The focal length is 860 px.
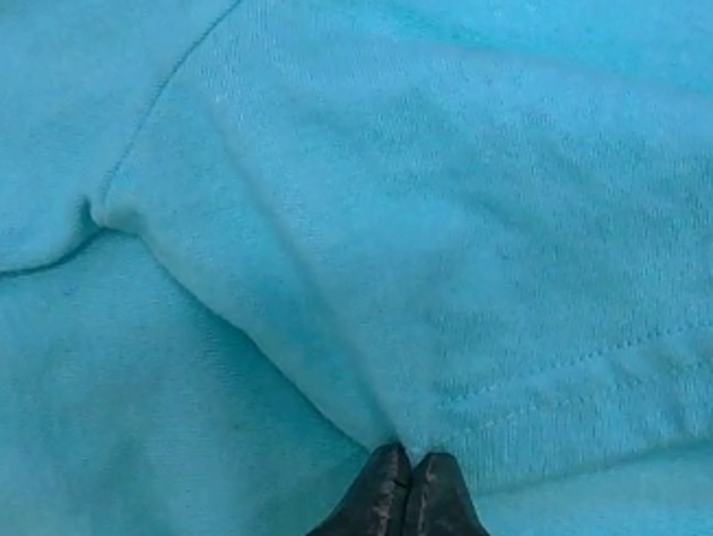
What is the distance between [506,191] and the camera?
0.457 feet

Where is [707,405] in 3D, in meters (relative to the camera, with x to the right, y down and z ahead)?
(0.057, 0.022, 0.133)

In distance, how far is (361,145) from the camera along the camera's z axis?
0.470 feet

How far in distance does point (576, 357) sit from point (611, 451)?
0.017m

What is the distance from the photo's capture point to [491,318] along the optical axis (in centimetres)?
14.1

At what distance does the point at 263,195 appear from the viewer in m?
0.143

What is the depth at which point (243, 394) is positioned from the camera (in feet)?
0.487

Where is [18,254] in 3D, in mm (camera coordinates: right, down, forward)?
(-54, -2, 147)

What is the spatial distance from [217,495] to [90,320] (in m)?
0.036

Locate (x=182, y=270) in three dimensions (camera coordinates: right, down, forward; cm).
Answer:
(-2.8, 0.1, 14.5)

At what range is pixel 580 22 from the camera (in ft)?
0.497

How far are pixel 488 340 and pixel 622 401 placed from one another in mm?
24

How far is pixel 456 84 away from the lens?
0.140 m

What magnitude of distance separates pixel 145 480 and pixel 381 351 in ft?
0.152

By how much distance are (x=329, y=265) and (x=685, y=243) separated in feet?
0.188

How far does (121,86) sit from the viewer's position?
0.147m

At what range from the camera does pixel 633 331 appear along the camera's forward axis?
0.137m

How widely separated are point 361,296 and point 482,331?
0.021 meters
